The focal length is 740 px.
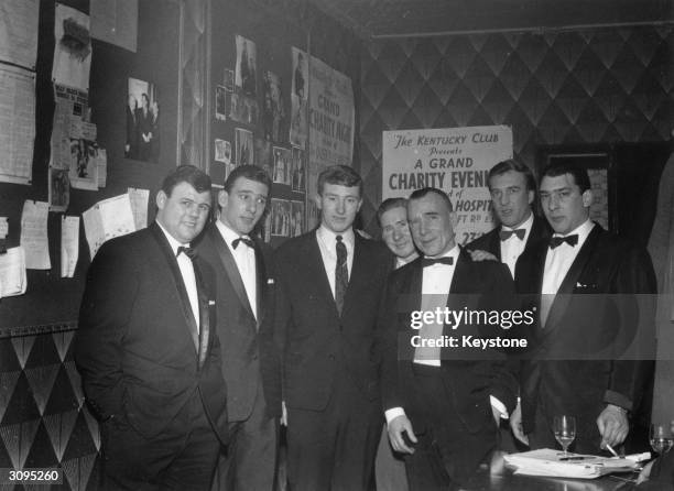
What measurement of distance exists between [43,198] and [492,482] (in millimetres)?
1639

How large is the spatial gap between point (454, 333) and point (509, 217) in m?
0.88

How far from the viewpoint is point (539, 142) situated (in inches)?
190

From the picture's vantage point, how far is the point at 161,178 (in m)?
3.00

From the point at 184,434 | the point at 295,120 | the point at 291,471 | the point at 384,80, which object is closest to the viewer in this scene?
the point at 184,434

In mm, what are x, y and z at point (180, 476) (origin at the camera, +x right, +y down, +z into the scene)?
(-554, 815, 2604)

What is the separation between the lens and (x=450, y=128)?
4.96 m

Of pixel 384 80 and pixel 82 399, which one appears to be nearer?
pixel 82 399

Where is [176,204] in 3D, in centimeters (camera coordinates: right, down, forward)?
(-57, -15, 262)

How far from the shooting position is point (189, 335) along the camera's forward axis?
258 cm

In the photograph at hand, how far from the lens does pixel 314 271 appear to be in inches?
120

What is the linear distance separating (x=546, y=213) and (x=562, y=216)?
8 centimetres

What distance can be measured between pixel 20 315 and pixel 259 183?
3.56ft

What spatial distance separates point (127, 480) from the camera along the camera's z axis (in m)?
2.45

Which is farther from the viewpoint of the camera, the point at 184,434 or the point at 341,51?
the point at 341,51

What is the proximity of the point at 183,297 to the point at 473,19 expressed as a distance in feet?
9.90

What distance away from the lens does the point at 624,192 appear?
4645mm

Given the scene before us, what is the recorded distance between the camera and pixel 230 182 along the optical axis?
3.04 meters

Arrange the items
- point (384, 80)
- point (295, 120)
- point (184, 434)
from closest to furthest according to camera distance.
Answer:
point (184, 434)
point (295, 120)
point (384, 80)

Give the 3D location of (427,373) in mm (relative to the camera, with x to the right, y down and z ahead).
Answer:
(351, 495, 2844)

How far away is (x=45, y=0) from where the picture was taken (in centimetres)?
240

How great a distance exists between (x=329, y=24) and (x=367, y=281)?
89.1 inches

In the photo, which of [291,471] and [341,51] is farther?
[341,51]
